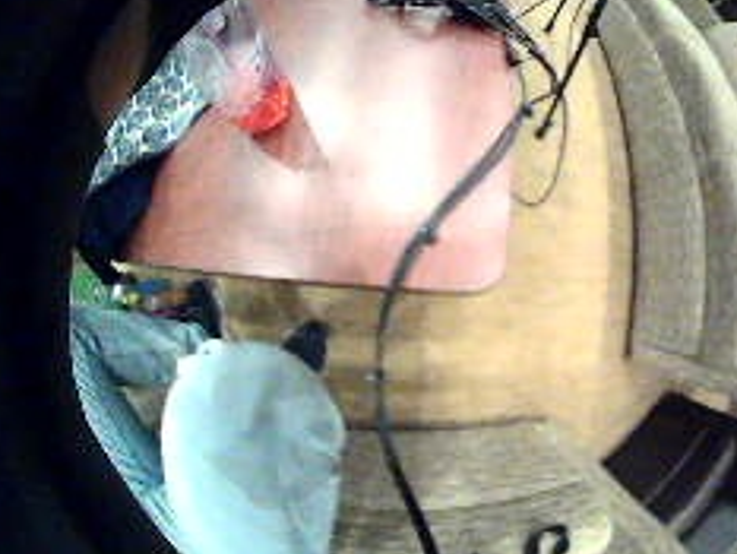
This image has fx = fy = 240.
I want to know how far the surface at (x=482, y=314) is from the camera. -> 25 inches
Looking at this photo, would you say the surface at (x=495, y=384) is nearer to the camera than the surface at (x=365, y=52)? -> no
Report the point-to-point distance between the surface at (x=482, y=314) and the surface at (x=577, y=295). -> 13 inches
In the actual world, the surface at (x=343, y=371) is how far from the surface at (x=365, y=52)? -> 28 inches
What distance separates the surface at (x=371, y=435) from the camera? -> 24 inches
What's the z-distance of the surface at (x=577, y=295) from the camera? -> 22 inches
How much is the distance from the surface at (x=371, y=435) to the surface at (x=517, y=169)? -> 35 inches
Depth reading at the surface at (x=343, y=371)? -> 27 inches
